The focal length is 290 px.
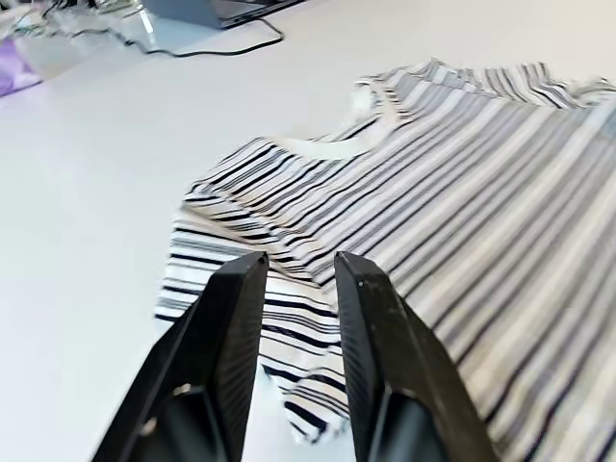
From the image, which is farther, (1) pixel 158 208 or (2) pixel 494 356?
(1) pixel 158 208

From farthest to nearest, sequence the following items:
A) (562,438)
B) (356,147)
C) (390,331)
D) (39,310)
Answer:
(356,147) → (39,310) → (562,438) → (390,331)

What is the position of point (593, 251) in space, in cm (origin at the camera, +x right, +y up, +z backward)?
(17.1, -0.2, -17.5)

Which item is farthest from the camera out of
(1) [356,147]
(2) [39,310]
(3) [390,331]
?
(1) [356,147]

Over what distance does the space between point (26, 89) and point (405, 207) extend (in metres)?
0.640

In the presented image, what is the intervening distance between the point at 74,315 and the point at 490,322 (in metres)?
0.245

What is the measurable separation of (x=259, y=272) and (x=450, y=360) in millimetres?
53

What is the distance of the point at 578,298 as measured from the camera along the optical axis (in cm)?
15.8

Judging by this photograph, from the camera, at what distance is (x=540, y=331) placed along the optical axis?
150mm

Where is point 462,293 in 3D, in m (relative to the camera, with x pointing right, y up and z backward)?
(0.086, -0.026, -0.165)

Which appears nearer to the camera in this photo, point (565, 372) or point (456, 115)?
point (565, 372)

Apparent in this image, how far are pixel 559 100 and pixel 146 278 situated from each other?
39.5 cm

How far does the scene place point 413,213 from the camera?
8.08 inches

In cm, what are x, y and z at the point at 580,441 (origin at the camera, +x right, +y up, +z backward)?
(11.4, -8.2, -12.0)

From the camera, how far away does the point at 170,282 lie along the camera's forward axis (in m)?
0.190

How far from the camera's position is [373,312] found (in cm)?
6.4

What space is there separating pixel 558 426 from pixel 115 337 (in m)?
0.226

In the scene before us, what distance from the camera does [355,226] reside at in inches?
7.98

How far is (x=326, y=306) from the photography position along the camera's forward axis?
6.45 inches

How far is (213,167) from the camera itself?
10.28 inches

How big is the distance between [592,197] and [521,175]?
4.6 centimetres

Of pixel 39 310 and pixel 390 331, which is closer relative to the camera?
pixel 390 331

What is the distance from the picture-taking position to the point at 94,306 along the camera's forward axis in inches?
7.31
